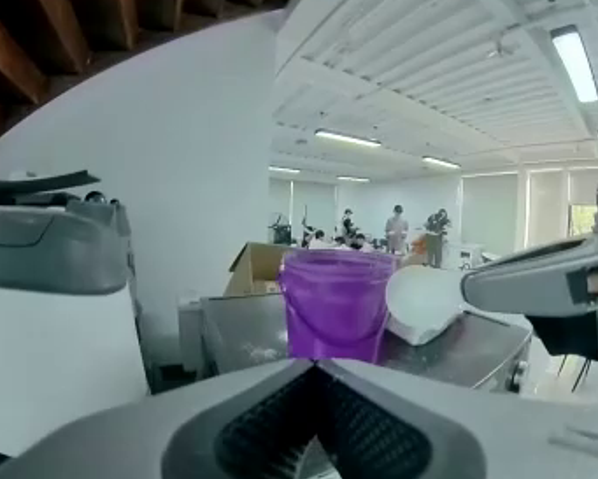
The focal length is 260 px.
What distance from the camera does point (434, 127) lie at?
3.357 m

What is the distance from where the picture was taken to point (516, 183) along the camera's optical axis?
416.1 centimetres

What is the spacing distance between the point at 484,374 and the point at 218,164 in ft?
5.076

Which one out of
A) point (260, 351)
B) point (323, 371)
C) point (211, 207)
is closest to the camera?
point (323, 371)

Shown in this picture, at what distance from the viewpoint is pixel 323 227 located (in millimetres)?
5274

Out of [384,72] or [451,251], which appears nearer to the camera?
[384,72]

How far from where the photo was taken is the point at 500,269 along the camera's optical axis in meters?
0.143

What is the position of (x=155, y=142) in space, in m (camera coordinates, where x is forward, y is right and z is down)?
(1.296, -0.788, -0.520)

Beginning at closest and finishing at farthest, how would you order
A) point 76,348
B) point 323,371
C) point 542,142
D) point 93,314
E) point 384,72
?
point 323,371
point 76,348
point 93,314
point 384,72
point 542,142

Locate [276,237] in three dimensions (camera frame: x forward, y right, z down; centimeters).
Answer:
(525.2, -45.6, -3.2)

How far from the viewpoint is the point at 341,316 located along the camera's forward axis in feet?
1.018

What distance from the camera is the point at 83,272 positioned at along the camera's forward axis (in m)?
0.269

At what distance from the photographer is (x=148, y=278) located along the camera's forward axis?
140.0 cm

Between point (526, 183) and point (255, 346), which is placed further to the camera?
point (526, 183)

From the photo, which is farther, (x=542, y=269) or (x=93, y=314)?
(x=93, y=314)

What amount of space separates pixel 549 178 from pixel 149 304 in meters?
6.251

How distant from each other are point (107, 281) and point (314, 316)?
0.903ft

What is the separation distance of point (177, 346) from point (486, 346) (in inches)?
65.42

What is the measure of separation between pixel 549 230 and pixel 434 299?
19.167ft

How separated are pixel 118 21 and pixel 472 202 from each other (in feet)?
19.543

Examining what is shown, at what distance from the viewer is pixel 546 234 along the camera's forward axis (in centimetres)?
386.1

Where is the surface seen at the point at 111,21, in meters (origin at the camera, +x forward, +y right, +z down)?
(0.828, -0.850, -0.960)

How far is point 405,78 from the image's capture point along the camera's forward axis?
7.865 feet
